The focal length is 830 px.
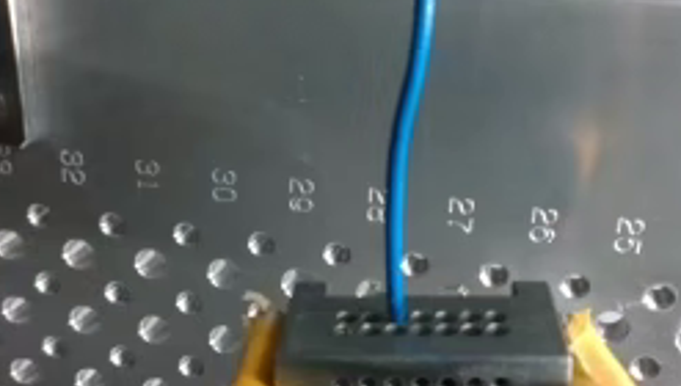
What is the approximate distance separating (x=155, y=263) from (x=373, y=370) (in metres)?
0.125

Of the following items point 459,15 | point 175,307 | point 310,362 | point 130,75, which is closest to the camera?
point 310,362

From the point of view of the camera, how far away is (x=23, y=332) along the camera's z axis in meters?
0.242

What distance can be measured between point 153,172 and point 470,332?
0.122 m

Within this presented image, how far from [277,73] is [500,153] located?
2.19 inches

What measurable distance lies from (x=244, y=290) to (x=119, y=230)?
0.036 m

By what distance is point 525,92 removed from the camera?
18.5 centimetres

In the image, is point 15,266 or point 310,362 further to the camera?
point 15,266

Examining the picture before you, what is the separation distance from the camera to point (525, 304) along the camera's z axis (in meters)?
0.120

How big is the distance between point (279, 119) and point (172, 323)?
68mm

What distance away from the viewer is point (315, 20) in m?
0.191

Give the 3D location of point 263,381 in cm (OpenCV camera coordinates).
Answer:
(-1.1, 2.6, 11.6)

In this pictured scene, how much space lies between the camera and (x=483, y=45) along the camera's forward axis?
18.4 centimetres

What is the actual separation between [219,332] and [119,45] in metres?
0.079

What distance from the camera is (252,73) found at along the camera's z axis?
0.653 feet

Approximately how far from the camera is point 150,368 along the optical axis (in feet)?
0.775

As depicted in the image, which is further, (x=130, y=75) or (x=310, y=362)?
(x=130, y=75)

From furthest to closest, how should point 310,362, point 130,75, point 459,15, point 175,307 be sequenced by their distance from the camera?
1. point 175,307
2. point 130,75
3. point 459,15
4. point 310,362

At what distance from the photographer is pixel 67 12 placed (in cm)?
20.5

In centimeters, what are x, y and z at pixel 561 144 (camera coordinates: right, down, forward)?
(5.0, -1.1, 18.7)

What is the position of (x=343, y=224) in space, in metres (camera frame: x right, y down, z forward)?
(0.001, 0.008, 0.207)

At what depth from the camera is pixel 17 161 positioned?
0.730 feet
